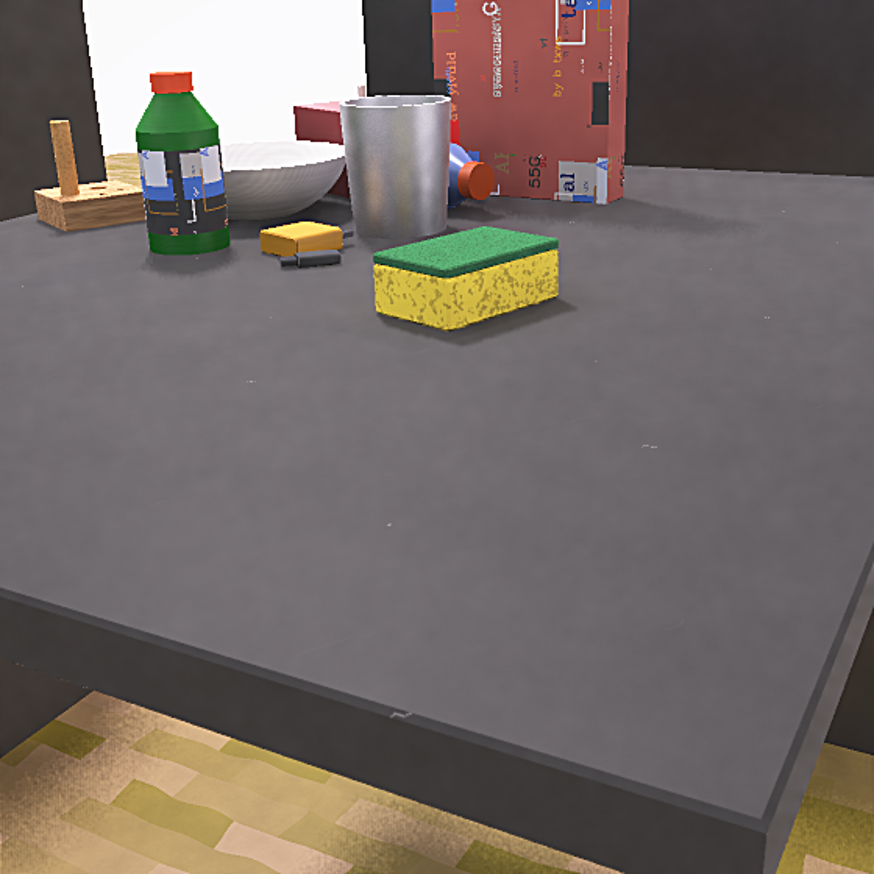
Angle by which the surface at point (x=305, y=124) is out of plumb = 0 deg
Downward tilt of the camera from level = 22 deg
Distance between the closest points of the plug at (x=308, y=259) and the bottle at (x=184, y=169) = 3.0 inches
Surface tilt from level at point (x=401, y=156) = 86 deg
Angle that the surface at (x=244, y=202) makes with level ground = 46 deg
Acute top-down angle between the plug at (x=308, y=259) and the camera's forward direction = 75 deg
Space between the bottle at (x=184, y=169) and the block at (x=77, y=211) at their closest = 3.7 inches
